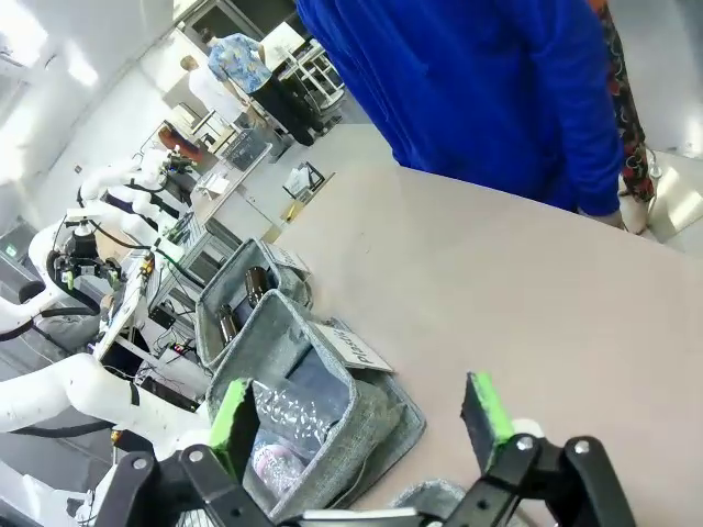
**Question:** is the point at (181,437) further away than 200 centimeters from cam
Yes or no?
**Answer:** no

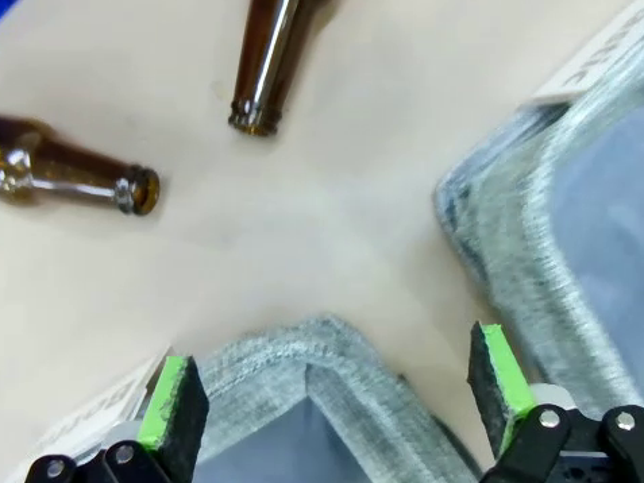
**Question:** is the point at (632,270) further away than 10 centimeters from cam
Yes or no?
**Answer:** yes

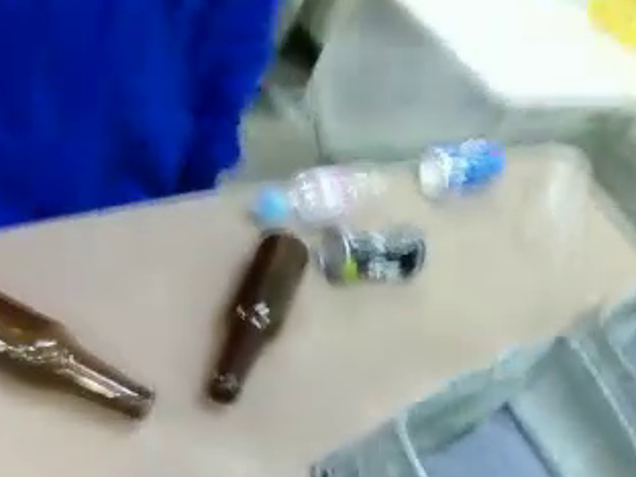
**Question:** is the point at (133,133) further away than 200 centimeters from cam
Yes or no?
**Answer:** no

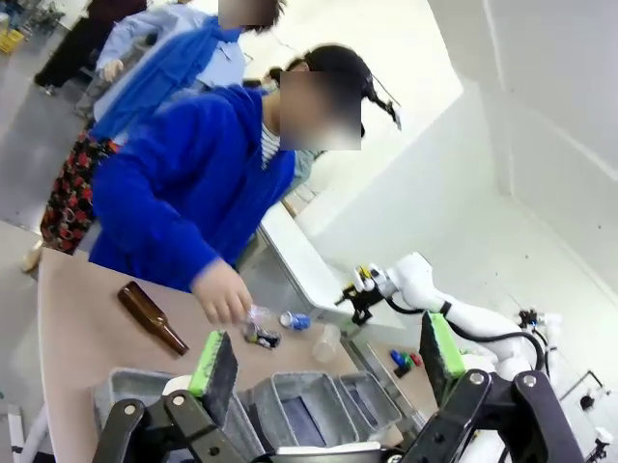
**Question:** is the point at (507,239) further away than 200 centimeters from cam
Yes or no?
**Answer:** yes

